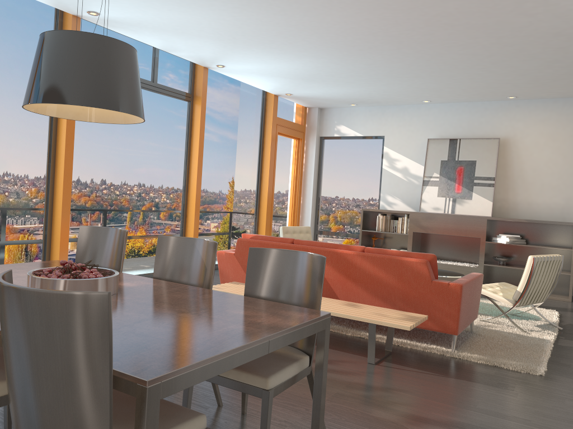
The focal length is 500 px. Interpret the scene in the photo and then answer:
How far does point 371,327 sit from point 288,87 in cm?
556

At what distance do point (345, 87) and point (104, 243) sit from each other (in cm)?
570

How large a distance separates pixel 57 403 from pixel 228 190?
7148mm

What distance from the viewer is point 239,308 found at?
2.37 meters

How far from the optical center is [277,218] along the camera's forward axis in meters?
9.69

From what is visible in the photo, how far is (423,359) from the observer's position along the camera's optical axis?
408 centimetres

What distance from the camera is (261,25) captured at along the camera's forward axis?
5.50 meters

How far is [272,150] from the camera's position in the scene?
919 centimetres

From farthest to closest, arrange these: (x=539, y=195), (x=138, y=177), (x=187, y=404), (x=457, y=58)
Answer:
(x=539, y=195)
(x=138, y=177)
(x=457, y=58)
(x=187, y=404)

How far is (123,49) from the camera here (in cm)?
236

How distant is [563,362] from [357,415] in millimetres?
2376

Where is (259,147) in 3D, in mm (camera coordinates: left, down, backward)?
(490, -1163, -9147)

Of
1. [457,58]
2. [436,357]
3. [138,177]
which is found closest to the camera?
[436,357]

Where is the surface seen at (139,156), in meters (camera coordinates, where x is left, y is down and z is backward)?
(1.99, -0.73, -6.74)

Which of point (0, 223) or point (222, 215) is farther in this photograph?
point (222, 215)

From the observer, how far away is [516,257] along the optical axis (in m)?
8.13

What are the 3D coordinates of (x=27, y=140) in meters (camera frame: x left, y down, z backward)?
(2.81, -0.76, -5.39)

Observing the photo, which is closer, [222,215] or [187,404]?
[187,404]

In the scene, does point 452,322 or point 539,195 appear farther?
point 539,195

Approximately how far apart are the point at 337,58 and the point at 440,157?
319 cm

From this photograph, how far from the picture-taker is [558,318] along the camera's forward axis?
603 cm

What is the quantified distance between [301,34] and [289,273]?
3827mm

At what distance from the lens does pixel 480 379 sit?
12.1 feet
